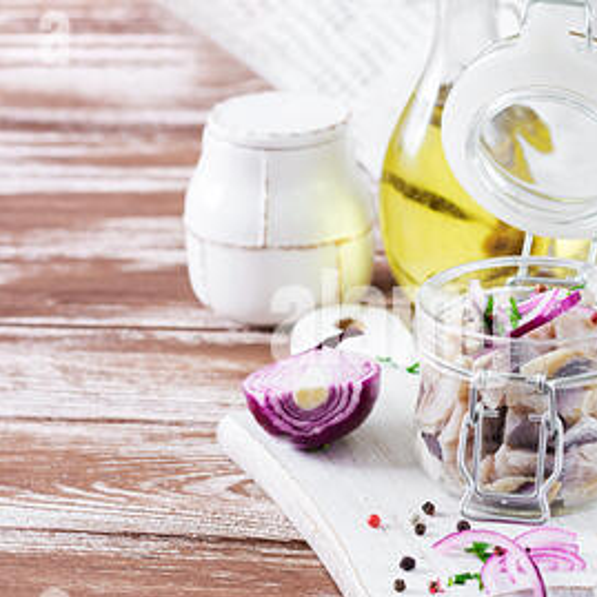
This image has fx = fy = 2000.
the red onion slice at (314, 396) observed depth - 85.9 cm
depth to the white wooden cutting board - 84.4 cm
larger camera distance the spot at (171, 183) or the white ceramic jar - the spot at (171, 183)
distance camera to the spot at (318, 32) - 113.3 cm
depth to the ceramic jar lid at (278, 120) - 96.7 cm
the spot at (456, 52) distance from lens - 92.9 cm
